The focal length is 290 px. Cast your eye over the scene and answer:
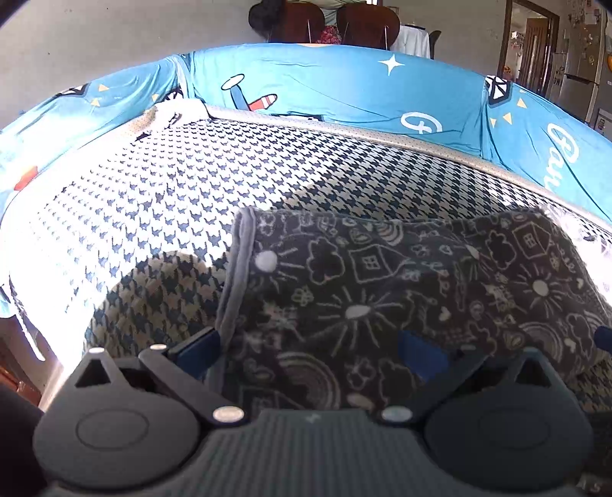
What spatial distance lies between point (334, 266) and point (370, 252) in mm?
33

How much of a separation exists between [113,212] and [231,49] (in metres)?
0.489

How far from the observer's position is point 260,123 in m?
0.510

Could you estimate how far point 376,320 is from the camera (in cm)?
16.9

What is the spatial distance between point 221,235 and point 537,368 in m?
0.277

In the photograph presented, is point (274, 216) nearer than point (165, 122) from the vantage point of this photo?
Yes

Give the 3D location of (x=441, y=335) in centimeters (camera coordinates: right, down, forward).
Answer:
(8.8, 4.9, 17.6)

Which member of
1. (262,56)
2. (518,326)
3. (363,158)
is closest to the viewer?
(518,326)

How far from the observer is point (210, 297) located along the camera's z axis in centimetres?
22.4

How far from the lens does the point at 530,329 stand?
17.2 centimetres

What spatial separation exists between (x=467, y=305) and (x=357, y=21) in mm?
1680

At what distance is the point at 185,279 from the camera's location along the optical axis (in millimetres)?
235

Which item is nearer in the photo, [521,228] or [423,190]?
[521,228]

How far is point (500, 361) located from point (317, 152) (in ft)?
1.324

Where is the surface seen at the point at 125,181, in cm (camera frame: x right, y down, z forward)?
(-27.8, -12.3, 34.4)

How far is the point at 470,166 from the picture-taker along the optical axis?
420 millimetres

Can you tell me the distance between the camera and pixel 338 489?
0.040m

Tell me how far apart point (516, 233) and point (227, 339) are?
0.275 metres

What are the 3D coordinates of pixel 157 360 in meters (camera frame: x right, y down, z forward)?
(-0.052, 0.032, 0.082)

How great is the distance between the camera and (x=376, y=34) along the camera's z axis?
1.175 metres

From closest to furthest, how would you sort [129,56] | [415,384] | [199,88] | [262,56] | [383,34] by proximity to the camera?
1. [415,384]
2. [262,56]
3. [199,88]
4. [129,56]
5. [383,34]

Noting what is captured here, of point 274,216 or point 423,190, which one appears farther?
point 423,190

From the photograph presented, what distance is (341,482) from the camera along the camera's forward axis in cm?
4.1
